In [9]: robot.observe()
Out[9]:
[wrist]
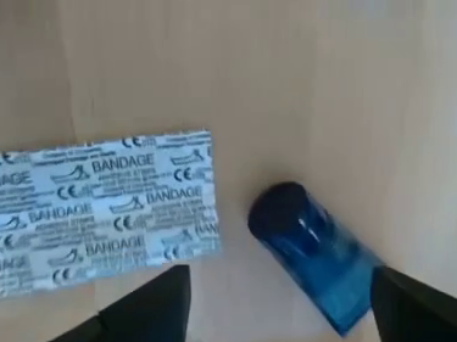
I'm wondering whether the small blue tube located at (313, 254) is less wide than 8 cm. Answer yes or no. yes
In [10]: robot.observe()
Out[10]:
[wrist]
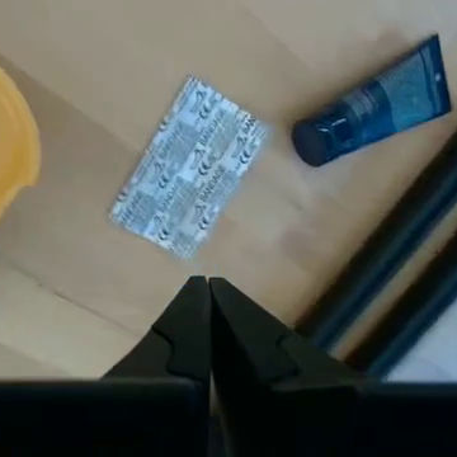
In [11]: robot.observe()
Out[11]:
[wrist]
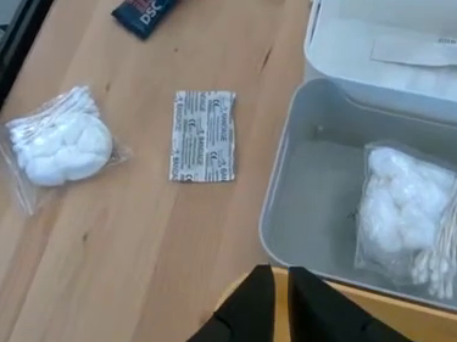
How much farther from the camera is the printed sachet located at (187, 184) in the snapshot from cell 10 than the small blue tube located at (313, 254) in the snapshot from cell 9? 6.1 cm
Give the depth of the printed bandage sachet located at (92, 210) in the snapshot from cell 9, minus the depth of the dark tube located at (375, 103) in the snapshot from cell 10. -6.3 cm
